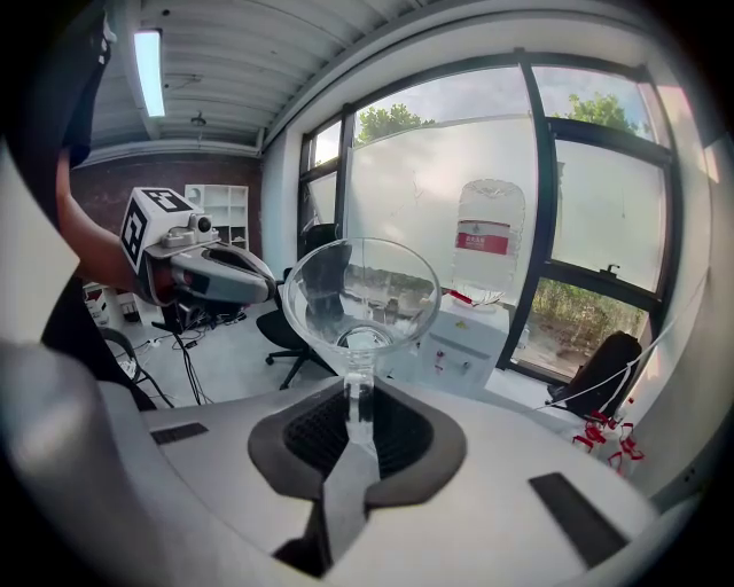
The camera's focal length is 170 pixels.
camera-to-taps at x=442, y=359 distance:
0.65 m.
closer: point x=368, y=177 or point x=305, y=150:
Point x=368, y=177.
3D distance between the taps at x=442, y=359 and point x=368, y=177:
1.66 m.
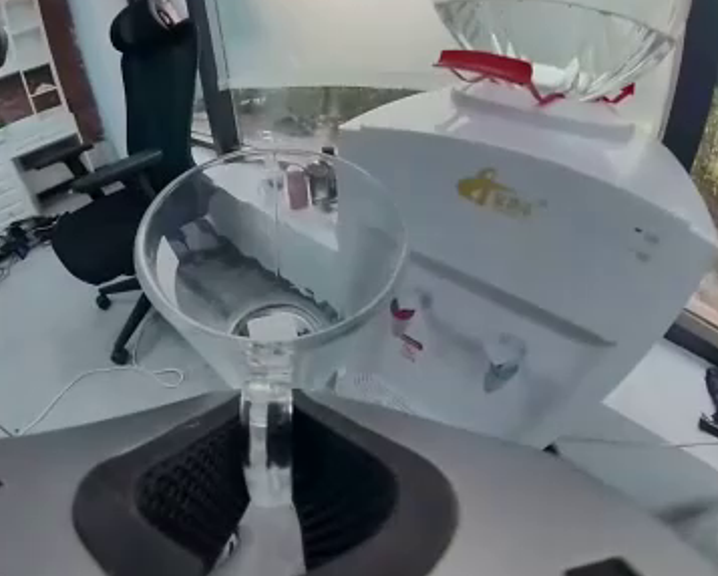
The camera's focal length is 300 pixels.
camera-to-point x=371, y=25 distance:
0.73 m.
closer: point x=117, y=63 or the taps at x=499, y=371:
The taps at x=499, y=371.
3D distance between point x=117, y=63 and the taps at x=499, y=371:
2.59 m.
